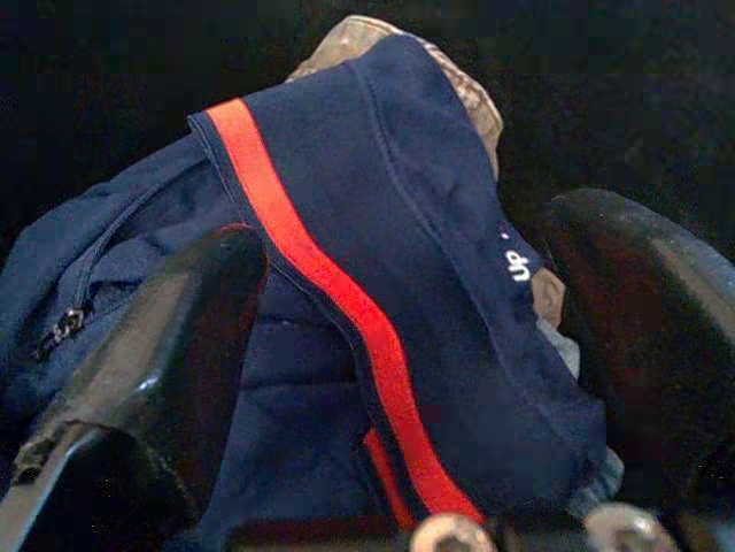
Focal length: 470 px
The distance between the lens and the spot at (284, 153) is 149 mm.
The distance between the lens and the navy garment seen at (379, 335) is 141 mm.
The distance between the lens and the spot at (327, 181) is 148 mm.
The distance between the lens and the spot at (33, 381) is 136 mm.
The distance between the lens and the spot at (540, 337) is 151 mm.
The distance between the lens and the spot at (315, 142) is 150 mm.
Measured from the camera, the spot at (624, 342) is 75 mm away.
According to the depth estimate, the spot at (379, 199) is 150 mm from the camera.
